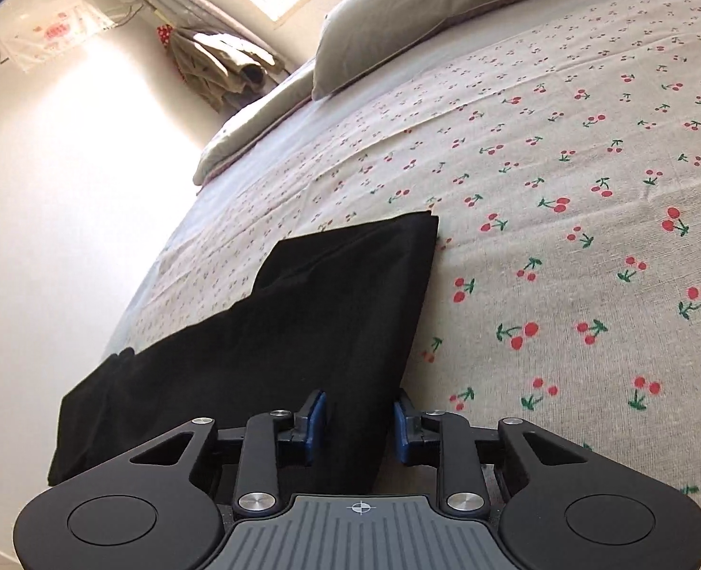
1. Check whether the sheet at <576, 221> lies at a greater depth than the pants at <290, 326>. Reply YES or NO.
NO.
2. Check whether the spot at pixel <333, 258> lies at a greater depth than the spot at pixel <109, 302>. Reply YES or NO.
NO.
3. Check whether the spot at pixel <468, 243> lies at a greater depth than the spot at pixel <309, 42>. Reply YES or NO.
NO.
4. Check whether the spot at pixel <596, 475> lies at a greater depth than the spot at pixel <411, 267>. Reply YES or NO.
NO.
